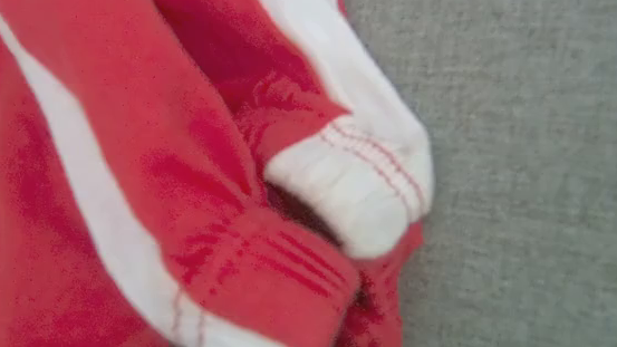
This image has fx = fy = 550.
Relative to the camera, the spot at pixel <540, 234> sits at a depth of 10 centimetres.
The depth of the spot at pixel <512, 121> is 10 centimetres.
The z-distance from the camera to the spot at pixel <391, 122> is 10 centimetres.
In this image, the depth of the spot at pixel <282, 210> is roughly 10 centimetres.
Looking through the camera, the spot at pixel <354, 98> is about 10 centimetres away.
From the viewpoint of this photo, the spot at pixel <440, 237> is 10 centimetres away.
